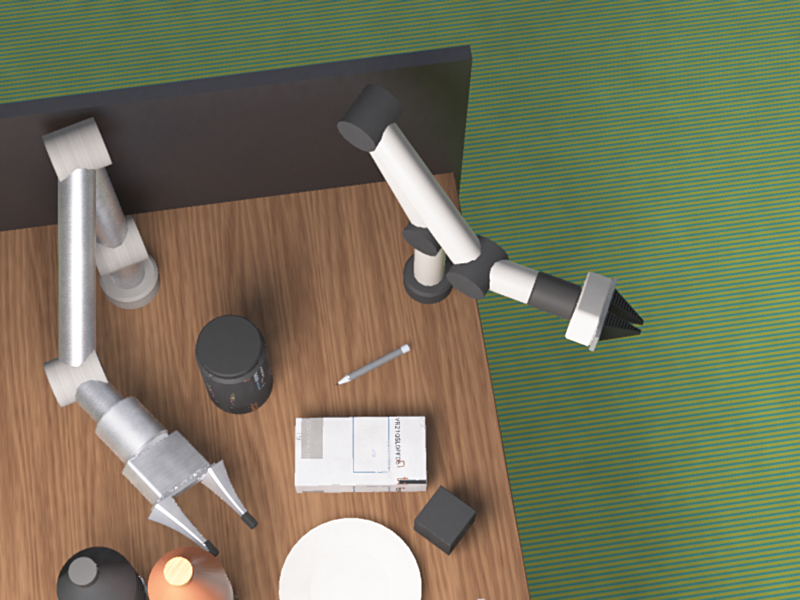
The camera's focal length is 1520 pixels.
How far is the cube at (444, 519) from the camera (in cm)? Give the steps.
Real span: about 6.4 cm
Edge pixels: (429, 540), (460, 499)
Span in pixels = sqrt((460 - 429)^2 + (540 - 499)^2) = 51 px
Distance from the camera = focal length * real span / span in pixels = 1520 * 6.4 / 51 = 190.7 cm
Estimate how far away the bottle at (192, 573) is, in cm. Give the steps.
Real span: about 8.2 cm
Edge pixels: (151, 573), (225, 573)
Span in pixels = 225 - 151 = 74 px
Distance from the camera = focal length * real span / span in pixels = 1520 * 8.2 / 74 = 168.4 cm
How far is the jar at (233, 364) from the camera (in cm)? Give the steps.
Real span: about 8.6 cm
Edge pixels: (202, 375), (267, 353)
Span in pixels = sqrt((267 - 202)^2 + (375 - 353)^2) = 69 px
Distance from the camera = focal length * real span / span in pixels = 1520 * 8.6 / 69 = 189.4 cm
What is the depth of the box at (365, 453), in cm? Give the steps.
Real span: about 16.7 cm
Edge pixels: (295, 455), (425, 453)
Span in pixels = sqrt((425 - 295)^2 + (455 - 453)^2) = 130 px
Distance from the camera = focal length * real span / span in pixels = 1520 * 16.7 / 130 = 195.3 cm
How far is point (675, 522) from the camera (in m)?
2.60
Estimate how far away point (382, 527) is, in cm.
194.9
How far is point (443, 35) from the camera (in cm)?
295.0
